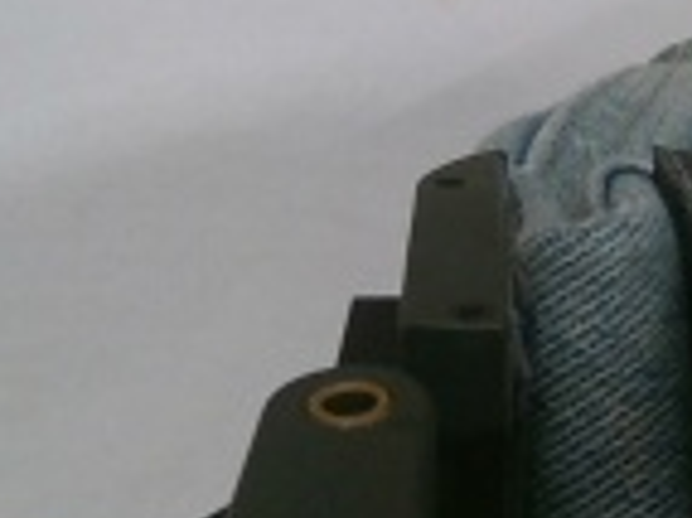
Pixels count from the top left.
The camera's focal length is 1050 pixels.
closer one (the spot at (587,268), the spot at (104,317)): the spot at (587,268)
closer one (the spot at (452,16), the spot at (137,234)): the spot at (137,234)
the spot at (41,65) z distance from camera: 21.6 cm
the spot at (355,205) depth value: 22.1 cm
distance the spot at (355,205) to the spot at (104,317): 5.6 cm
